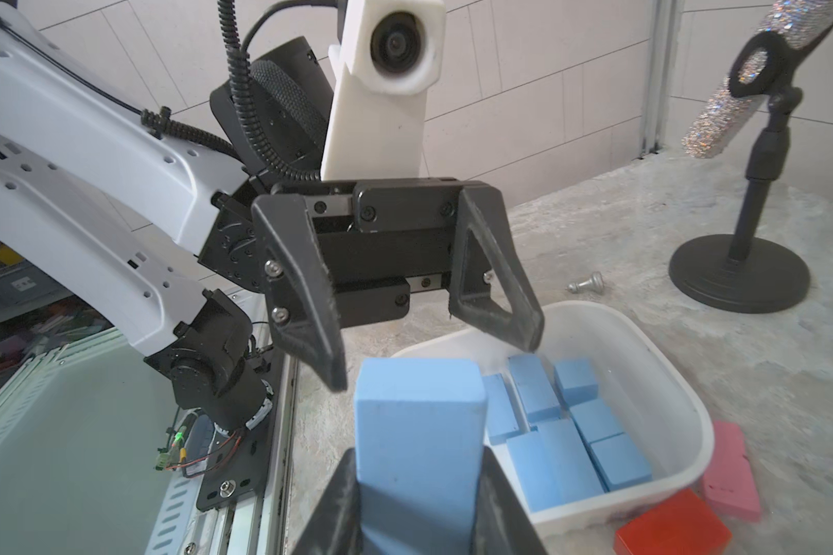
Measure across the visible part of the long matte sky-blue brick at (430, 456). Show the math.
Real span ≈ 2.6 cm
Opposite edges: (356, 456), (481, 456)
Span in pixels = 481 − 356 = 125 px
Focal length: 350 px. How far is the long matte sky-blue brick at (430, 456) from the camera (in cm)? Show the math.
Distance from the camera = focal length × real span ÷ span in pixels = 350 × 2.6 ÷ 125 = 7.3 cm
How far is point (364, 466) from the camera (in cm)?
7.4
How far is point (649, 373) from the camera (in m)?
0.286
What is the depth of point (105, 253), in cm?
28.8
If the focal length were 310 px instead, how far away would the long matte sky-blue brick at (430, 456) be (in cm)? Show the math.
Distance from the camera = focal length × real span ÷ span in pixels = 310 × 2.6 ÷ 125 = 6.4 cm
